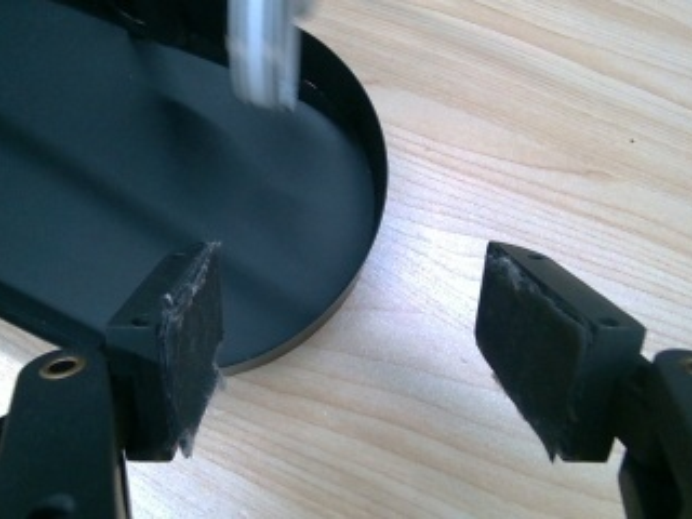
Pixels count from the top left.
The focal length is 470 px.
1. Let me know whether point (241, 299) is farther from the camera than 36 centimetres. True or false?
false
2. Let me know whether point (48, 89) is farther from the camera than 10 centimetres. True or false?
true
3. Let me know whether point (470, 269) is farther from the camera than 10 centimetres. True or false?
true
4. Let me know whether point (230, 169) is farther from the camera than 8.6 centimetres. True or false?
true
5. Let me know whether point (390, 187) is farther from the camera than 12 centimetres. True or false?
true
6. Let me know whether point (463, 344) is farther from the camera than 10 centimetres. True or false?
true
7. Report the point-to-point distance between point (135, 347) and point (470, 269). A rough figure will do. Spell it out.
sixteen centimetres
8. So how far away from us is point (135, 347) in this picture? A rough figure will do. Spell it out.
seven centimetres
